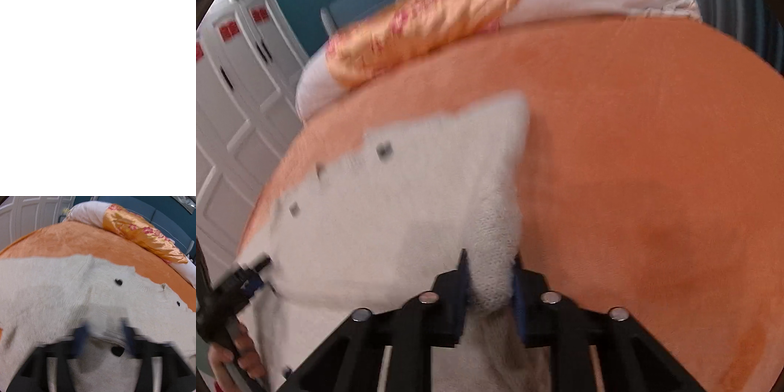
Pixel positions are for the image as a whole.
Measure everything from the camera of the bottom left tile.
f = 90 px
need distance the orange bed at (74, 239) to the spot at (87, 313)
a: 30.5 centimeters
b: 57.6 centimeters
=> a
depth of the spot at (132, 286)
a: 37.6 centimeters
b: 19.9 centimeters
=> b
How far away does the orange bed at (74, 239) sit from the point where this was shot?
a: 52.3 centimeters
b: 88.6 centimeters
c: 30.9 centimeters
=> c
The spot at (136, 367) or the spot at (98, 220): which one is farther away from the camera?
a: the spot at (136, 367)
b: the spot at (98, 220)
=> b
